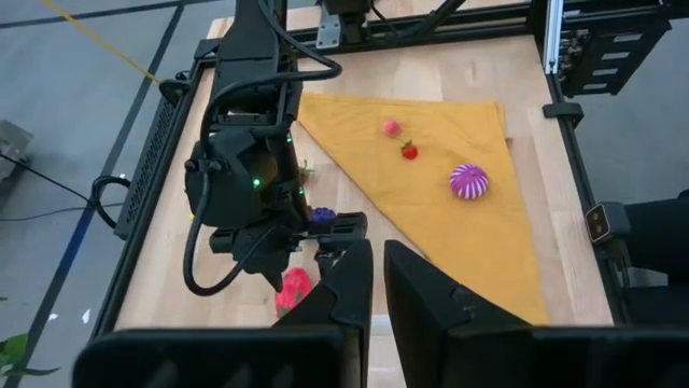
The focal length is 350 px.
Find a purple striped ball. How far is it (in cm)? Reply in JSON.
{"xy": [469, 177], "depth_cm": 51.9}
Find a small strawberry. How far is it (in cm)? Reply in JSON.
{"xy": [410, 151], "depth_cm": 58.8}
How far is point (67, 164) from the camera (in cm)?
189.1
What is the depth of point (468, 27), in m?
0.711
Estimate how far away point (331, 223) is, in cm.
38.7
